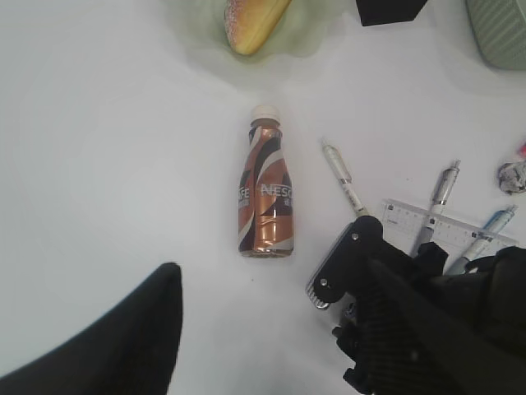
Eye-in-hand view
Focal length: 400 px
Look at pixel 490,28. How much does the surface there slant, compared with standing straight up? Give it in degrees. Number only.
6

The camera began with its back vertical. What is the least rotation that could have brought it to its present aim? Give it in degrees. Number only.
78

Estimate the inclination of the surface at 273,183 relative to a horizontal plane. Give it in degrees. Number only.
14

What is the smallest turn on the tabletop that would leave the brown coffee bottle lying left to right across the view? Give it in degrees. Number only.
89

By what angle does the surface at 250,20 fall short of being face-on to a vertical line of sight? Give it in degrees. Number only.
24

